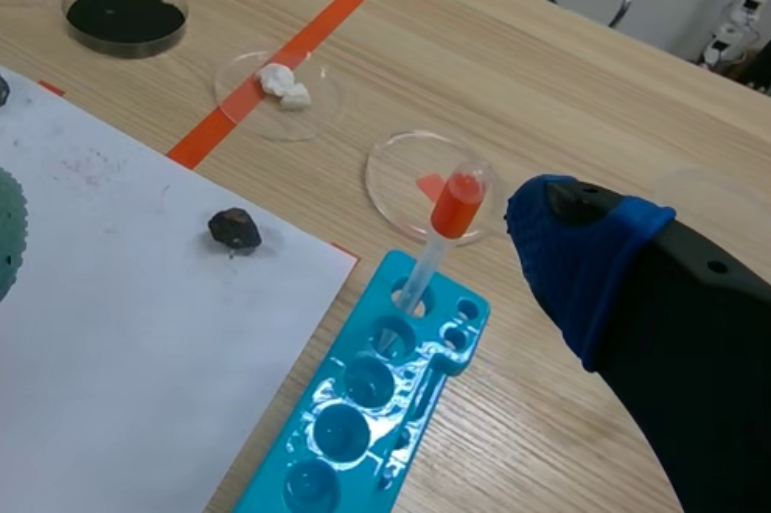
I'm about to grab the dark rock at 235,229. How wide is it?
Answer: approx. 2.3 centimeters
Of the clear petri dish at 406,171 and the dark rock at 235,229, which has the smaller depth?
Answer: the dark rock
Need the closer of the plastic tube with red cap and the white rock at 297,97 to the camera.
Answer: the plastic tube with red cap
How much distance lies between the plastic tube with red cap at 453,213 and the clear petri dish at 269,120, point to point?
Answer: approx. 22.7 centimeters
